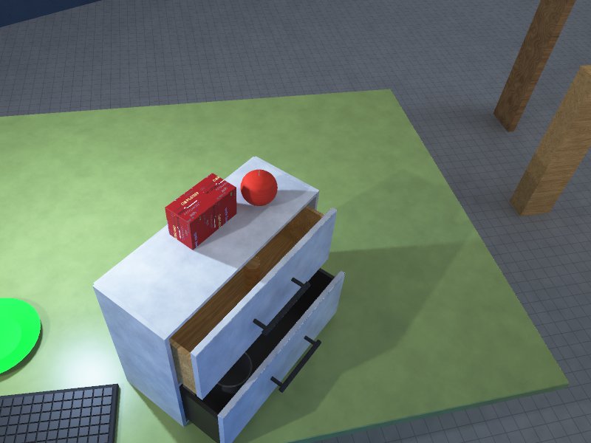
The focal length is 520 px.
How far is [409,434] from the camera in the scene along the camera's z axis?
1762mm

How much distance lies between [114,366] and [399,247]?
0.762m

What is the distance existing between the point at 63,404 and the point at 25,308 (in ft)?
0.869

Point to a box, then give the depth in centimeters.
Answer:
(201, 210), 87.8 centimeters

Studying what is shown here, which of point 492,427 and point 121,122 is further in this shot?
point 492,427

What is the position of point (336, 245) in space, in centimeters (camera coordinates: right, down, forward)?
(10.9, 6.4, 138.8)

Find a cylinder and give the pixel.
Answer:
[251,274]

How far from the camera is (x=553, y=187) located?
2404 mm

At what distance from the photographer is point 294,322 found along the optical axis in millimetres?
1205

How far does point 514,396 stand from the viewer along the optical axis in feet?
3.739

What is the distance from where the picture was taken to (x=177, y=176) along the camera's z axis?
4.998ft

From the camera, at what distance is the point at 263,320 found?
963mm

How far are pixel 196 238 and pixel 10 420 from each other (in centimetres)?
53.0

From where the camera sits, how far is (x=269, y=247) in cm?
113.6

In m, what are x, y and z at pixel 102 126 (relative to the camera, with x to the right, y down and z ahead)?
(-0.614, -0.302, 1.655)

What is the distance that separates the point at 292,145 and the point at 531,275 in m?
1.300

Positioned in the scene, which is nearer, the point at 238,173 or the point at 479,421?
the point at 238,173

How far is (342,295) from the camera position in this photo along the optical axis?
1.279 m
